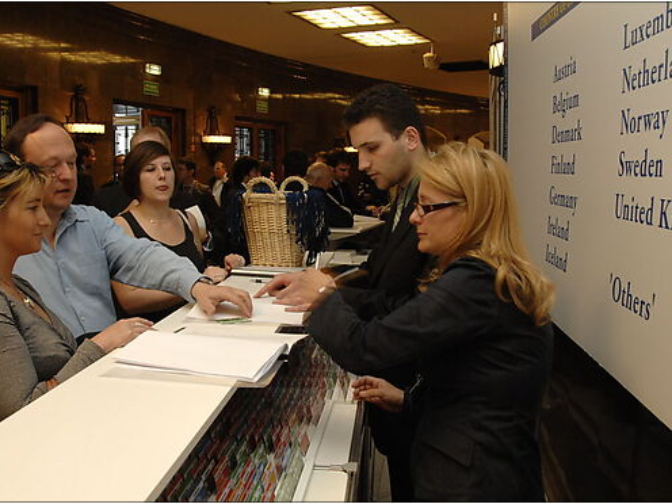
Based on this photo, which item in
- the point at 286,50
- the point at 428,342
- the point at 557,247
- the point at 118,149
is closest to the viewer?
the point at 428,342

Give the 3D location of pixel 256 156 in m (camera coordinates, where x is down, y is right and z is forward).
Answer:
(-1.81, -1.50, 13.37)

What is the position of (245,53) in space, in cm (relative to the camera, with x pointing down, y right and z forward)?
(-351, -160, 1247)

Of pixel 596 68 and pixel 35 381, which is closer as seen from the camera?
pixel 35 381

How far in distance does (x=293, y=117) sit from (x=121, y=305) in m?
11.9

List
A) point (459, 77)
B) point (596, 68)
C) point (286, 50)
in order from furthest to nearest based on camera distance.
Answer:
1. point (459, 77)
2. point (286, 50)
3. point (596, 68)

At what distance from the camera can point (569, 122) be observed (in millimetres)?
2128

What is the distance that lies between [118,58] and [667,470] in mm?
9209

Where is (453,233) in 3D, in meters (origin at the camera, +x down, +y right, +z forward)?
(-0.04, 0.25, 1.53)

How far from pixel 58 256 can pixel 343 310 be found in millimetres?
1194

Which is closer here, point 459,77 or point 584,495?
point 584,495

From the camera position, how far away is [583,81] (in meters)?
1.98

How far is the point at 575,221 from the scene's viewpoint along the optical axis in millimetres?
2039

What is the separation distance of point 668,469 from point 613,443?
535 mm

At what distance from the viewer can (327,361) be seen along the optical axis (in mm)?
2101

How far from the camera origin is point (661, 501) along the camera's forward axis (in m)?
1.94

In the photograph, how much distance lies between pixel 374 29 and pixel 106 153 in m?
4.43

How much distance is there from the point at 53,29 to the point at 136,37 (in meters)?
1.57

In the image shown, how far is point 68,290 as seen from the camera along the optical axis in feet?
7.46

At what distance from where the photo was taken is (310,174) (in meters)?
6.40

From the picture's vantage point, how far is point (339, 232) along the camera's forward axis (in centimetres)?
472

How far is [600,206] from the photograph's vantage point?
180 centimetres

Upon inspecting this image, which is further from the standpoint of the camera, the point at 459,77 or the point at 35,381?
the point at 459,77
